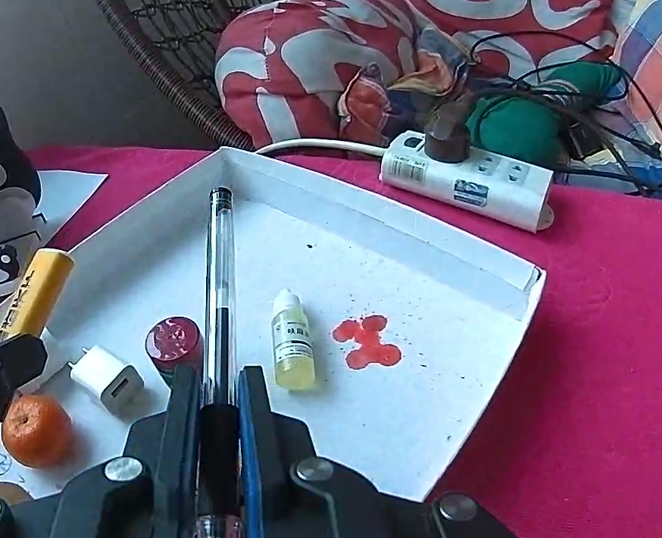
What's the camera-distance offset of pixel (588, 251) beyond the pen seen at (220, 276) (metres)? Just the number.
0.147
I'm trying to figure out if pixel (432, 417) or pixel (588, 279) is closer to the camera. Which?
pixel (432, 417)
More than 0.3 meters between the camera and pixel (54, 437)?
No
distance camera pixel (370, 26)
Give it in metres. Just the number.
0.492
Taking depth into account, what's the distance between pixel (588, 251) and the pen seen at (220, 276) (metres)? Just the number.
0.261
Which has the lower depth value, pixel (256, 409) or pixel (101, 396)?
pixel (256, 409)
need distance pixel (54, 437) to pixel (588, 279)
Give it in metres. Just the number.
0.326
